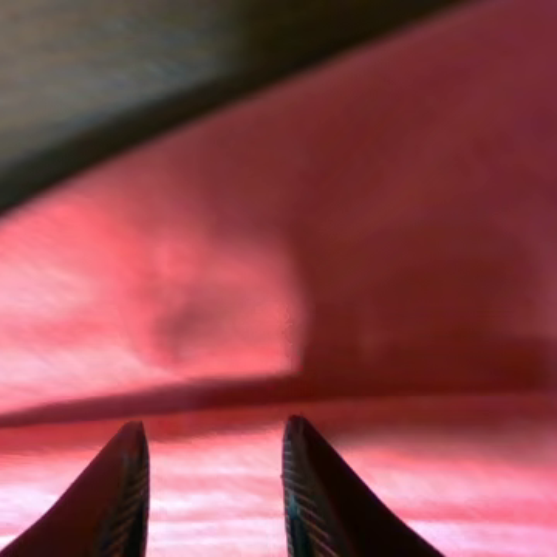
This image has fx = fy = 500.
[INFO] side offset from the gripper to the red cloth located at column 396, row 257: 0.038 meters to the right
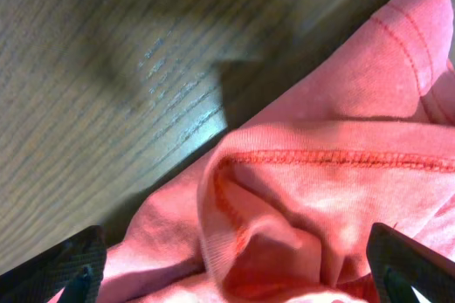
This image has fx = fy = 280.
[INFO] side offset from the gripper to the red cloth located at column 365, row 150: 0.055 meters to the right
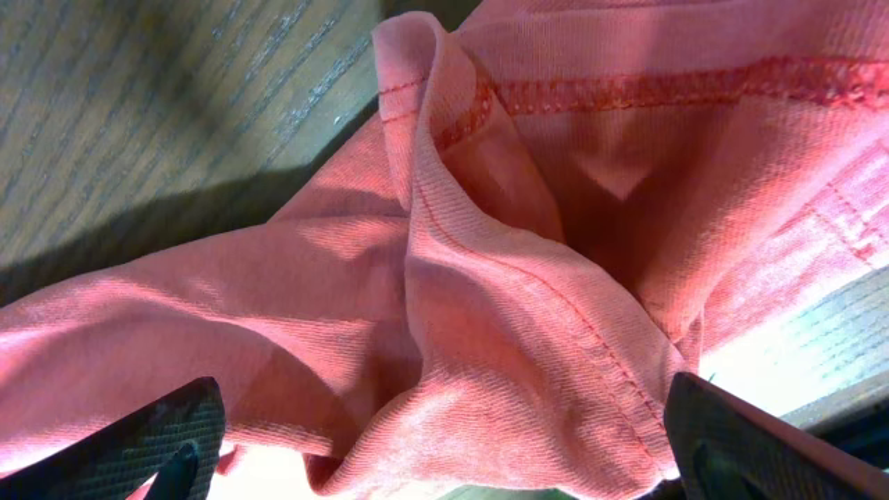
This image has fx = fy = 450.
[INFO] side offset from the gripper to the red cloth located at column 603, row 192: 0.043 meters to the right
